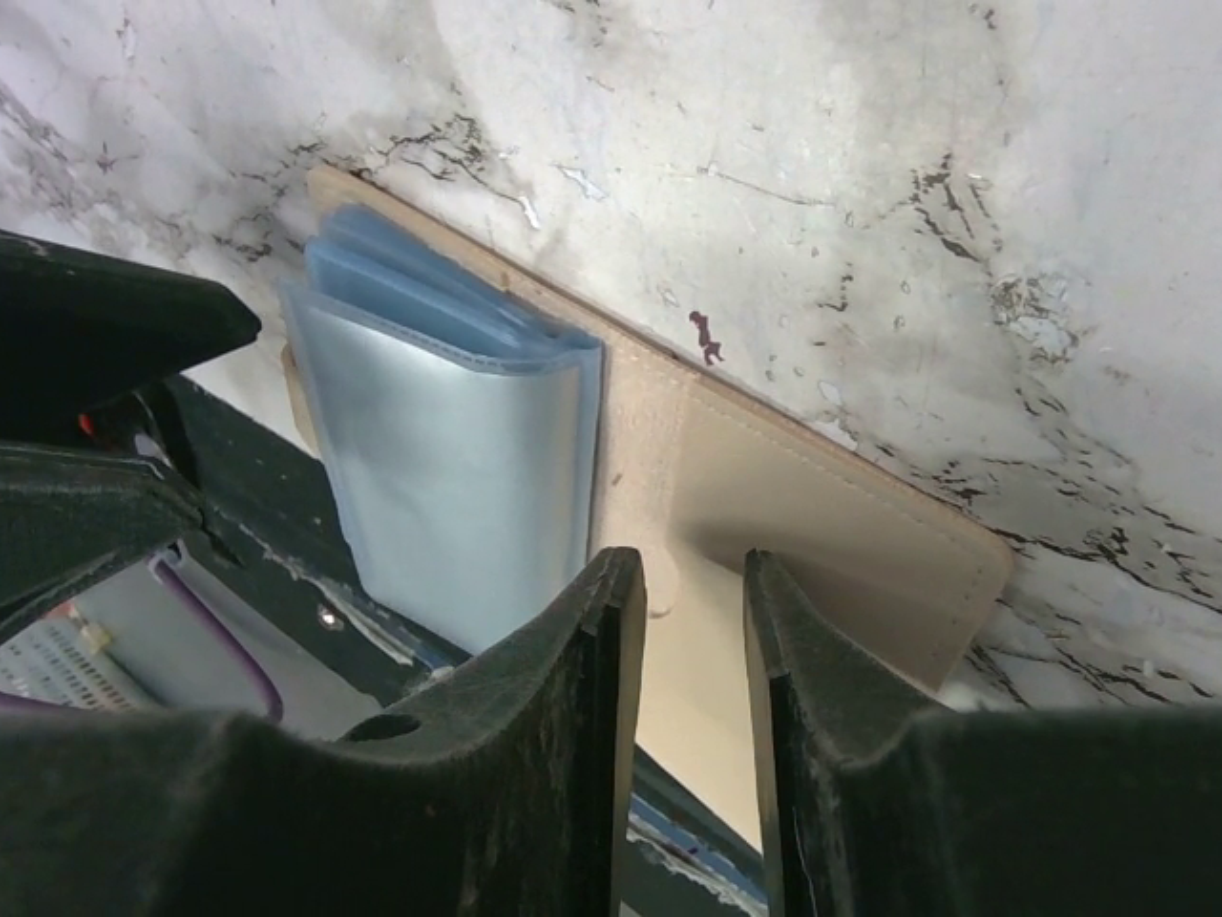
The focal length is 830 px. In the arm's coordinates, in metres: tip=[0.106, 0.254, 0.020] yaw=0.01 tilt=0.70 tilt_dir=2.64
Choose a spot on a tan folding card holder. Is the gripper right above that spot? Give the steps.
Tan folding card holder: at (724, 482)
Going straight down, the gripper lands at: (718, 545)
Error right in the picture: about 0.001 m
Error up in the picture: about 0.014 m
Picture right, in the arm's axes = (cos(yaw), sin(yaw)) = (cos(0.01), sin(0.01)) = (1.000, 0.010)
Picture up, in the arm's axes = (-sin(yaw), cos(yaw)) = (-0.010, 1.000)
Move = error right * picture right + error up * picture up = 0.001 * (1.000, 0.010) + 0.014 * (-0.010, 1.000) = (0.001, 0.014) m
Target = tip + move = (0.106, 0.254) + (0.001, 0.014) = (0.107, 0.268) m
Distance to move = sqrt(0.001^2 + 0.014^2) = 0.014 m
Lined up (within 0.02 m)? 0.014 < 0.02, so yes
